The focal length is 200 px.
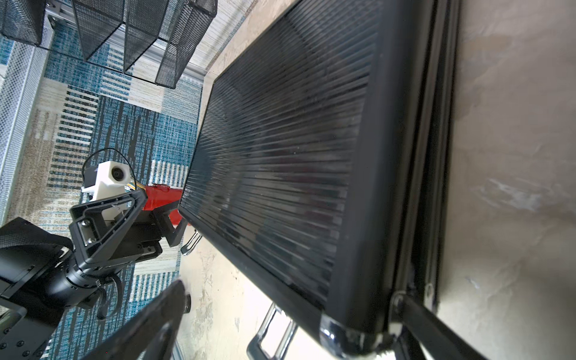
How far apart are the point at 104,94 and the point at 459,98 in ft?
2.53

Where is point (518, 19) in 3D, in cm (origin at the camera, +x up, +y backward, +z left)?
(8.1, -11.0, -12.8)

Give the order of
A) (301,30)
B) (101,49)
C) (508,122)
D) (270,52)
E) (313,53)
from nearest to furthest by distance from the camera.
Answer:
(508,122) → (313,53) → (301,30) → (270,52) → (101,49)

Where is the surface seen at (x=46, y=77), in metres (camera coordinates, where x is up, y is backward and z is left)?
(0.231, -0.498, 0.587)

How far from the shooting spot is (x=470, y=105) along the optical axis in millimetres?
122

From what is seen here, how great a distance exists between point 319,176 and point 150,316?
9.5 cm

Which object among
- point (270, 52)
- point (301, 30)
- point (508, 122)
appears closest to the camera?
point (508, 122)

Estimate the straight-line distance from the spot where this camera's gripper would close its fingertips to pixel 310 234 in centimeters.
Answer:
3.1

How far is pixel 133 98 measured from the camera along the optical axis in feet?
1.98

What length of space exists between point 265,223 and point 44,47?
2.169ft

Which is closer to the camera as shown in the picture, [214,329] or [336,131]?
[336,131]

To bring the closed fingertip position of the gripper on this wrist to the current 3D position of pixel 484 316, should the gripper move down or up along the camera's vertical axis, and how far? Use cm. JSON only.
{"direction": "down", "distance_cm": 1.8}

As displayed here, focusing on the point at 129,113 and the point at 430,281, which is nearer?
the point at 430,281

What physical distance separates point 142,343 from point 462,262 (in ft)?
0.52

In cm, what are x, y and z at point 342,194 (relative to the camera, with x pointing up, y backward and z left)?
(-0.8, -10.7, -3.1)

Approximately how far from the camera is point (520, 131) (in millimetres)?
104

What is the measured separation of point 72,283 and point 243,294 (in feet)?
0.67

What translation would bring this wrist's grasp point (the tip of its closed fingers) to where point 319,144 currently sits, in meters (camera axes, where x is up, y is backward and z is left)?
(0.070, -0.030, -0.021)

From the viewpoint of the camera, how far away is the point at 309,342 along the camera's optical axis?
0.19 metres

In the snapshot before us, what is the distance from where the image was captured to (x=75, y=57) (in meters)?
0.53

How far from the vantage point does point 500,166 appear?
0.355ft

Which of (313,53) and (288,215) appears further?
(313,53)

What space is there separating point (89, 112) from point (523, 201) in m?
0.80

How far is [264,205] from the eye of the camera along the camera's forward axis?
0.15 meters

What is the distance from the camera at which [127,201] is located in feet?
0.83

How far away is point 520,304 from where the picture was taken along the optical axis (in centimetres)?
10.0

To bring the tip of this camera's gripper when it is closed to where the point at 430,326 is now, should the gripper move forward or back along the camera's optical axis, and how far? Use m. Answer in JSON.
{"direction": "back", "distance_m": 0.026}
